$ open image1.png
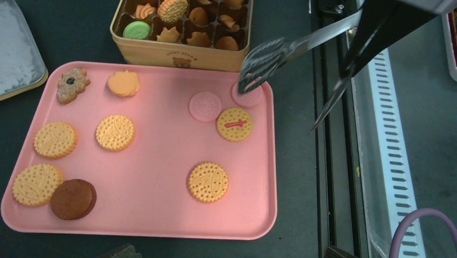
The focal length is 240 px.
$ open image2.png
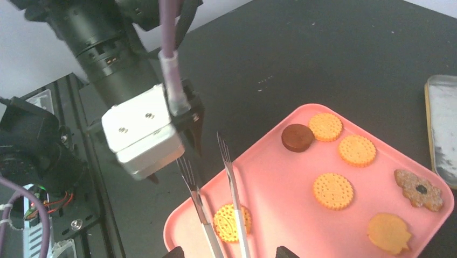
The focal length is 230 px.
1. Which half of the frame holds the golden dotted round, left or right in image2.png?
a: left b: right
b
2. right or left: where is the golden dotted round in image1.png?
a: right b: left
b
